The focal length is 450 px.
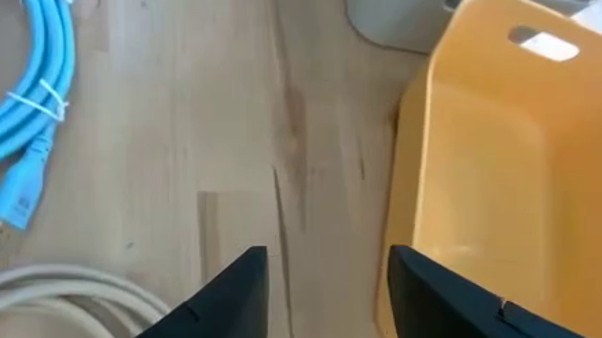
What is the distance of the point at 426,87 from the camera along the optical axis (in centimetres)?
23.4

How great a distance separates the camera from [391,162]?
10.99 inches

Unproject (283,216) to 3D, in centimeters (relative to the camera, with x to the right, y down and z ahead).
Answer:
(-1.0, 2.7, 24.7)

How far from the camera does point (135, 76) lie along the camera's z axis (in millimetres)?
246

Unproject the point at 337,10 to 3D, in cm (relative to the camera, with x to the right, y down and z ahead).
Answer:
(2.4, -10.5, 30.5)

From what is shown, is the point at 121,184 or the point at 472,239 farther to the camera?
the point at 472,239

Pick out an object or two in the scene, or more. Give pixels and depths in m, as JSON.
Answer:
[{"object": "orange bin", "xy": [546, 197], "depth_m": 0.301}]

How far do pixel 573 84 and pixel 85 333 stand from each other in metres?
0.307

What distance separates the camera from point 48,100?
0.213m

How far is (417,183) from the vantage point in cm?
22.2

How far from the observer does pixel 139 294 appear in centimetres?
21.0

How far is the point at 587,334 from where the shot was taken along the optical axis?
24.8 centimetres

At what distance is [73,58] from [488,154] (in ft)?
0.838

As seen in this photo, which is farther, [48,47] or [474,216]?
[474,216]

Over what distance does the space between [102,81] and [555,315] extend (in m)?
0.296

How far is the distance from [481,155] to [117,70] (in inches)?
9.07

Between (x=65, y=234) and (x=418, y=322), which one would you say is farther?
(x=65, y=234)

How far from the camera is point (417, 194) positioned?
0.718 feet
